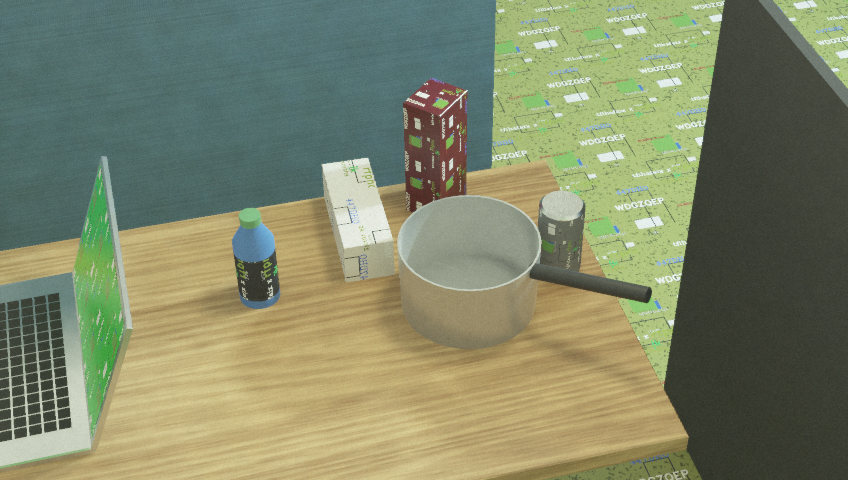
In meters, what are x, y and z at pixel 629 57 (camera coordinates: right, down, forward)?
(0.554, -0.492, 3.599)

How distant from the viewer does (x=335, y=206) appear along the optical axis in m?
1.984

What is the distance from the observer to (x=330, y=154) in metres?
2.476

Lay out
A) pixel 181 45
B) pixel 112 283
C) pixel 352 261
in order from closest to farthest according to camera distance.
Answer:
pixel 112 283 < pixel 352 261 < pixel 181 45

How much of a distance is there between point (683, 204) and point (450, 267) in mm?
1300

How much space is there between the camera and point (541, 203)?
6.238ft

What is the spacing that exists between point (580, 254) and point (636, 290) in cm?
21.9

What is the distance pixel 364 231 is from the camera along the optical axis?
6.369 feet

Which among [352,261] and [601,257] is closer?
[352,261]

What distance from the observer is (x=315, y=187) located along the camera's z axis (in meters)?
2.518

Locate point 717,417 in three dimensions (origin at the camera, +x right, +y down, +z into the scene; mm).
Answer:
(528, 319, 2399)

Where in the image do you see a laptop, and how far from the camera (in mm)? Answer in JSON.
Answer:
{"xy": [64, 346], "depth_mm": 1854}

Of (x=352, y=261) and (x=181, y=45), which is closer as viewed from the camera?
(x=352, y=261)

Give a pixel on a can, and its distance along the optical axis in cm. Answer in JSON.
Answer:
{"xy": [561, 229], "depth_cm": 188.8}

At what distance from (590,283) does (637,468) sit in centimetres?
89.4

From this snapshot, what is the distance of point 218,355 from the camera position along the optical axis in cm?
185.4

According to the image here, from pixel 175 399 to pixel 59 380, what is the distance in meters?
0.161

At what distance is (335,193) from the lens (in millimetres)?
2007

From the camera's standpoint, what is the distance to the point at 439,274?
1.965 m
